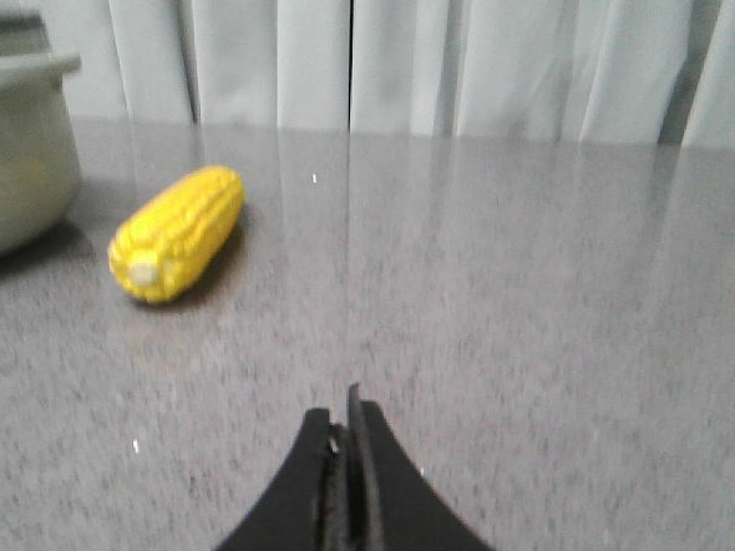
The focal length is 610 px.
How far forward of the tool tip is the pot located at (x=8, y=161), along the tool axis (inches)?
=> 10.5
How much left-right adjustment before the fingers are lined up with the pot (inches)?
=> left by 7.7
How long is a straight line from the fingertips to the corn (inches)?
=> 9.5
